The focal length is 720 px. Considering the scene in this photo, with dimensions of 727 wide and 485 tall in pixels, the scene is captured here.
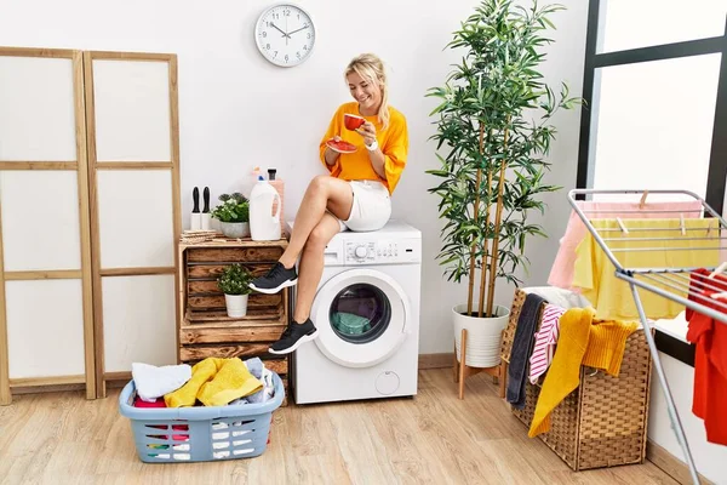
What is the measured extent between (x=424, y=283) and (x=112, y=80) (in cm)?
185

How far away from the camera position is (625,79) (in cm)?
340

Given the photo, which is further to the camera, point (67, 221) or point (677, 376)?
point (67, 221)

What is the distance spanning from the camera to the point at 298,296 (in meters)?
3.16

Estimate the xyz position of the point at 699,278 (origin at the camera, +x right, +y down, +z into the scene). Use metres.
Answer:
(0.93, 0.10, 2.00)

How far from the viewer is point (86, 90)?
3225 millimetres

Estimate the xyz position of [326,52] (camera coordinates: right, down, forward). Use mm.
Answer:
(-182, -936, 3562)

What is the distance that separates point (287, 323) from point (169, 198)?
814mm

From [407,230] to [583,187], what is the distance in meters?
1.01

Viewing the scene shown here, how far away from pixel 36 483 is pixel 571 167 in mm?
2892

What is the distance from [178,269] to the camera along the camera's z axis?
3.28 meters

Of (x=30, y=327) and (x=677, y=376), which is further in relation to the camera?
(x=30, y=327)

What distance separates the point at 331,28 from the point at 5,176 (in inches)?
65.4

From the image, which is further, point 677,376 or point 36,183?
point 36,183

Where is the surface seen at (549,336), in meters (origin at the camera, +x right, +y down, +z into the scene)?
(0.72, 0.37, 2.81)

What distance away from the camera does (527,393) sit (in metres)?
3.09

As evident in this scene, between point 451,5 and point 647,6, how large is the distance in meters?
0.94

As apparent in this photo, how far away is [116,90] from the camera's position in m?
3.26

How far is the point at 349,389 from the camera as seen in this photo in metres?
3.38

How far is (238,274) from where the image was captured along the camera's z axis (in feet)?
10.9

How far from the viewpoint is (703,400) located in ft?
6.13
